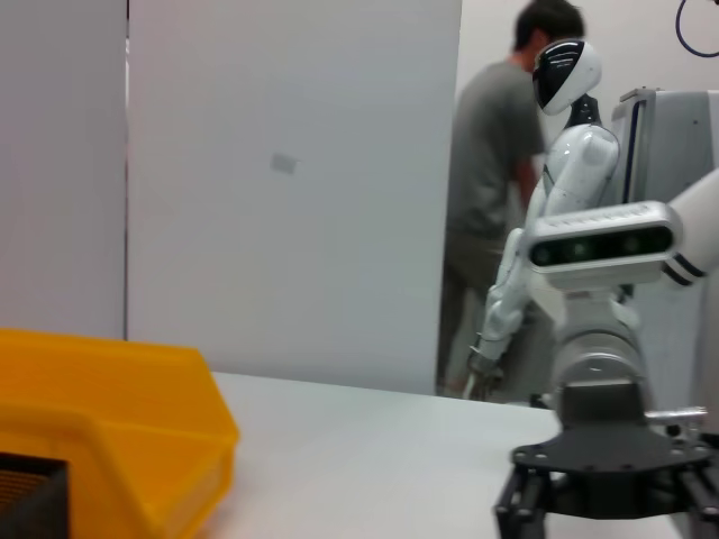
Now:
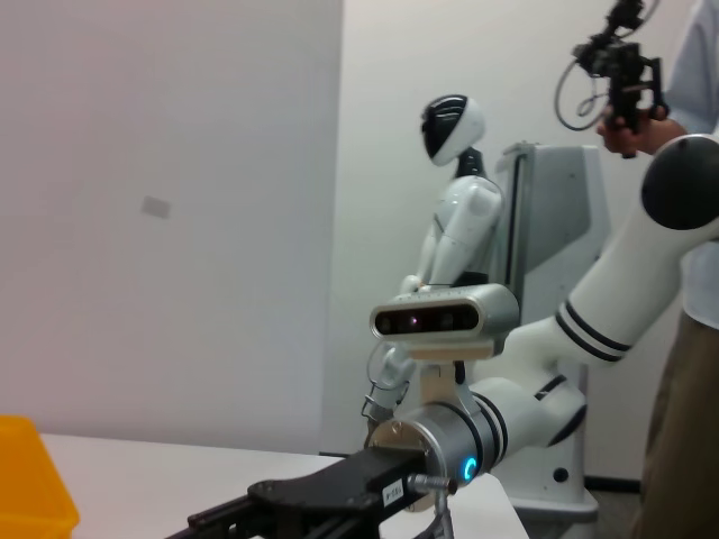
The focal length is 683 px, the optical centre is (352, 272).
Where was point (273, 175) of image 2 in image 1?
[392, 132]
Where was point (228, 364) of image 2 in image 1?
[349, 310]
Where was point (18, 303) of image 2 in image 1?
[165, 253]
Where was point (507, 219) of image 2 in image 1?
[623, 169]
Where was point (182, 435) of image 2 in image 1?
[308, 374]
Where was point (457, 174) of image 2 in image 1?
[570, 123]
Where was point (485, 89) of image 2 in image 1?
[602, 31]
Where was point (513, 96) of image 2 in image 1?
[633, 37]
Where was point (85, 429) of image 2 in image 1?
[224, 366]
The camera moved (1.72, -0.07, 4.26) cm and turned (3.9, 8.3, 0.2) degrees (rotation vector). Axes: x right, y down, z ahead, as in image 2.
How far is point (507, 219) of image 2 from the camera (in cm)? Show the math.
Same point in image 1: (623, 169)
Lens distortion: small
With the camera's turn undone = (623, 169) rotated by (-3.9, -8.3, -0.2) degrees = (512, 219)
Disparity in x = 512 - 507 = 5 px, too small to triangulate
Depth by eye: about 196.7 cm
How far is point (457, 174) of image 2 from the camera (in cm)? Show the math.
Same point in image 1: (570, 123)
Lens distortion: small
With the camera's turn undone = (570, 123) rotated by (-3.9, -8.3, -0.2) degrees = (463, 175)
Disparity in x = 463 - 457 = 6 px, too small to triangulate
Depth by eye: about 205.4 cm
